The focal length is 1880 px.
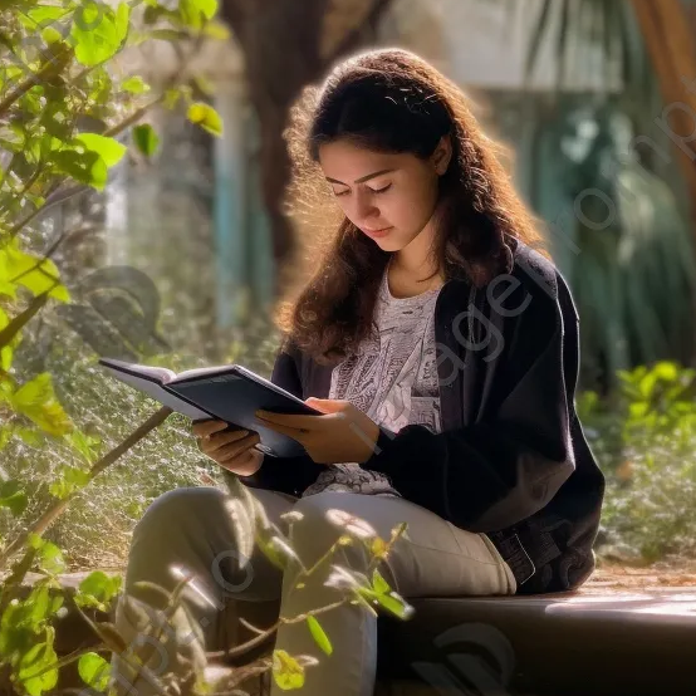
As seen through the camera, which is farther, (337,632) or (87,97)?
(337,632)

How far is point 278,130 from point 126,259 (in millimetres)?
2418

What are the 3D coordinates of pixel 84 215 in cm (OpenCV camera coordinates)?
(-78, -39, 554)

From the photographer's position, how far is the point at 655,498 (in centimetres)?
475

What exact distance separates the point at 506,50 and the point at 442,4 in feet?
3.02

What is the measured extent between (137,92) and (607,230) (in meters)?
8.36

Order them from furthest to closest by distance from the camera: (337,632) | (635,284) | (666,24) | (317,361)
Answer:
(635,284) > (666,24) > (317,361) > (337,632)

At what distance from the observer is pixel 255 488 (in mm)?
2961

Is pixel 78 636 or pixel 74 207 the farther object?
pixel 74 207

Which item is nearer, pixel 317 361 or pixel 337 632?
pixel 337 632

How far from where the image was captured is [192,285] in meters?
10.6

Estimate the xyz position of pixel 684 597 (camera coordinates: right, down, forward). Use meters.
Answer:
(0.50, 0.37, 2.86)

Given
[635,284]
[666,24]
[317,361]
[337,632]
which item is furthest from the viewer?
[635,284]

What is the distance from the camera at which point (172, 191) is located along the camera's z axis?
13.1 meters

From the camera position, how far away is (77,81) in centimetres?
197

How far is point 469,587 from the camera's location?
2746 mm

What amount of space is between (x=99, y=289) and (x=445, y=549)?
2.55m

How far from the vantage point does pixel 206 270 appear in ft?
38.4

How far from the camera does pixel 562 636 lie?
8.16 ft

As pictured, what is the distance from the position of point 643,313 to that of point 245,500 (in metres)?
8.72

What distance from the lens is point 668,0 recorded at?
852 cm

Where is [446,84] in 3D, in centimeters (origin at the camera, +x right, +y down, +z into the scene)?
(16, -43, 306)

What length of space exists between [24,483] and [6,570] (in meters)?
0.82
